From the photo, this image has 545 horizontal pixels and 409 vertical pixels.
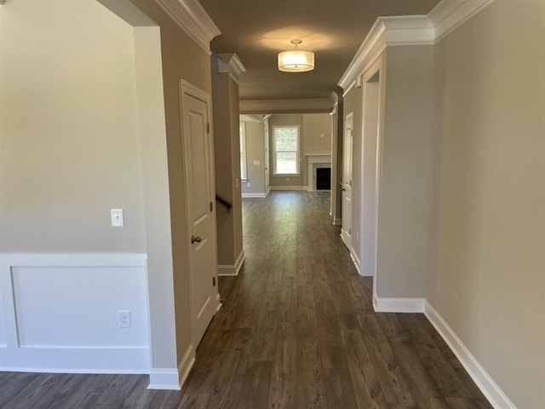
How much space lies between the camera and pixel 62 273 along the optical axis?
99.1 inches

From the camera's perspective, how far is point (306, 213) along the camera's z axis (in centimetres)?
891

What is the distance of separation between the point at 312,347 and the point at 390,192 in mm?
1466

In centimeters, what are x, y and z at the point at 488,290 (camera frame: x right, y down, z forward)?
(131, 52, 228)

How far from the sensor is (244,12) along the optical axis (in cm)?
288

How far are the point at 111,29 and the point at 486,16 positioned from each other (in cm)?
228

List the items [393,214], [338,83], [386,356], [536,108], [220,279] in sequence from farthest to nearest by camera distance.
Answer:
[338,83]
[220,279]
[393,214]
[386,356]
[536,108]

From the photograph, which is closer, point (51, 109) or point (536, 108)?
point (536, 108)

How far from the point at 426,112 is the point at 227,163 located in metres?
2.22

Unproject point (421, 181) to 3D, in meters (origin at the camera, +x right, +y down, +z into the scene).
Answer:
(1.29, -0.20, 3.27)

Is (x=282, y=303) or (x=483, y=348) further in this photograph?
(x=282, y=303)

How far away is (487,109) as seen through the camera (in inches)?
89.7

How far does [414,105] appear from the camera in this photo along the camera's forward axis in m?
3.20

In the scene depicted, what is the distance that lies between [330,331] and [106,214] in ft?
6.56

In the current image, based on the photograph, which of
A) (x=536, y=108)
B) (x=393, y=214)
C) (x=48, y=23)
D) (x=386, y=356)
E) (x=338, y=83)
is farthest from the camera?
(x=338, y=83)

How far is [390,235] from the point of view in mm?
3371

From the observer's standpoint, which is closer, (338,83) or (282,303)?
(282,303)

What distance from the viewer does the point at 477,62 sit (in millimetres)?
2400

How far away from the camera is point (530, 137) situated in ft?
6.08

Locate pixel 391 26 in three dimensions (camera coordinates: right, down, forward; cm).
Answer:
(98, -146, 310)

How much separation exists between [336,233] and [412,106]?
3.77 m

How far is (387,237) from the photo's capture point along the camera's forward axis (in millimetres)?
3377

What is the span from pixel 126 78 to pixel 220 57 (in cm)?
199
